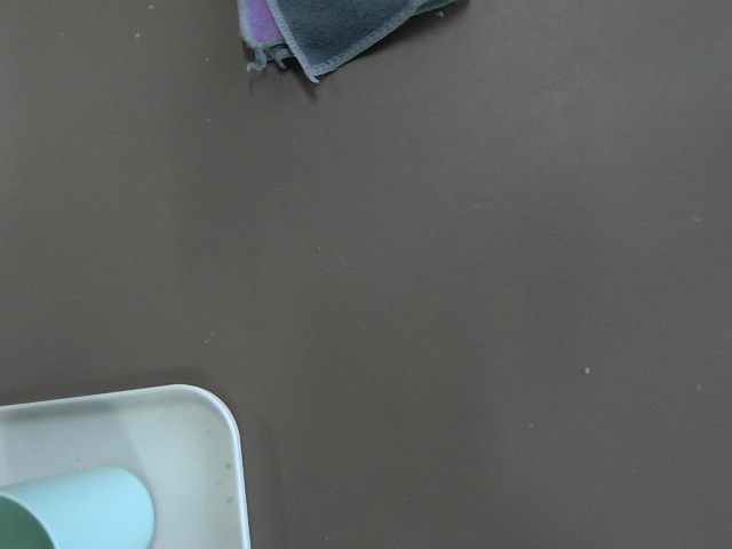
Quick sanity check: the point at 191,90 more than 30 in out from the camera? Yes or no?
No
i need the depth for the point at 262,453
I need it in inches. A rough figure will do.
12 in
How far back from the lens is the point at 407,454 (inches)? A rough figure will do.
11 in
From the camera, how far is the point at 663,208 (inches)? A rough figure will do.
11 in
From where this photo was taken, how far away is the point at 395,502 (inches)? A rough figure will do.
11 in
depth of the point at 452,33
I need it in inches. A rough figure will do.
12 in
